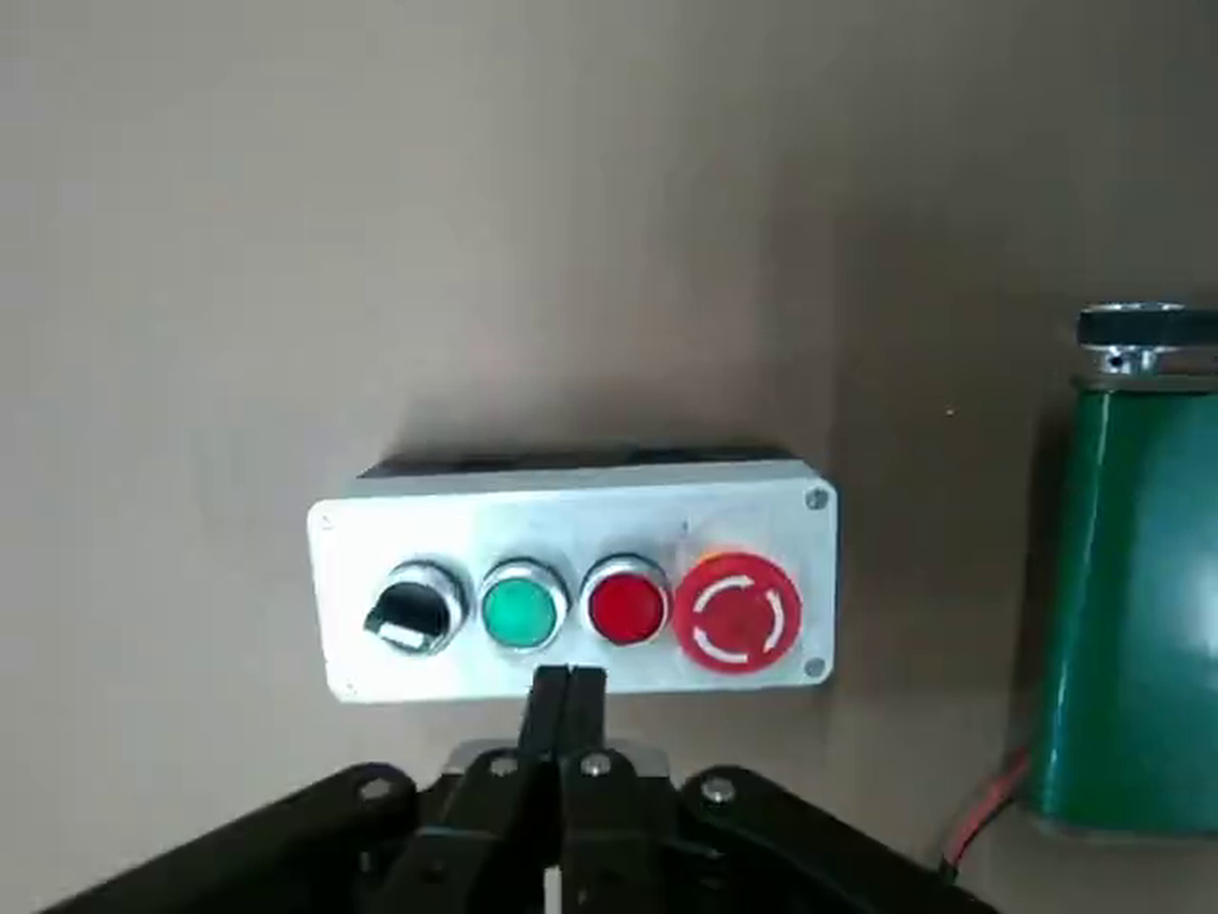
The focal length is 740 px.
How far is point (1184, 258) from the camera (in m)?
0.280
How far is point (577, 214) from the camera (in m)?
0.280
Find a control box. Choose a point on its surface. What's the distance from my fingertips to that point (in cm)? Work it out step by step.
Where the fingertips would meet: at (573, 707), depth ≈ 15.6 cm
Control box: at (674, 570), depth ≈ 23.6 cm
Forward = object depth − fingertip depth = 23.6 − 15.6 = 8.0 cm
Right of the fingertips ≈ 2.8 cm
Down from the fingertips ≈ -1.8 cm
Straight-line distance = √(forward² + right² + down²) = √(8.0² + 2.8² + (-1.8)²) = 8.7 cm
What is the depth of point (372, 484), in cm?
25.4
